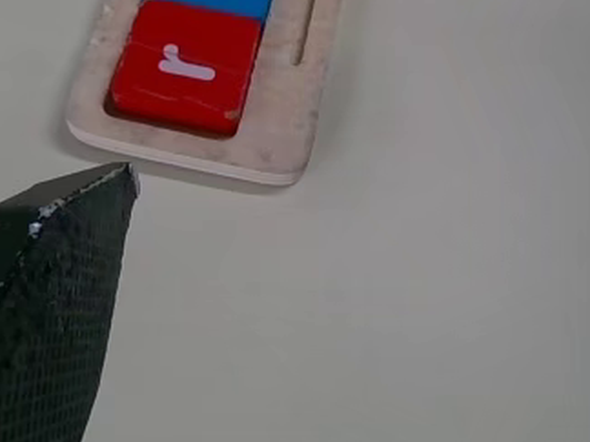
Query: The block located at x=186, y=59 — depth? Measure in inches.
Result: 7 in
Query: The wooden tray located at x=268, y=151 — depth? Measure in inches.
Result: 7 in
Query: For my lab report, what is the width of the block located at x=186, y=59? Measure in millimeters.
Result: 31 mm
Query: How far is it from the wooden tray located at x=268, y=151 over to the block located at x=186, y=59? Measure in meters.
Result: 0.03 m
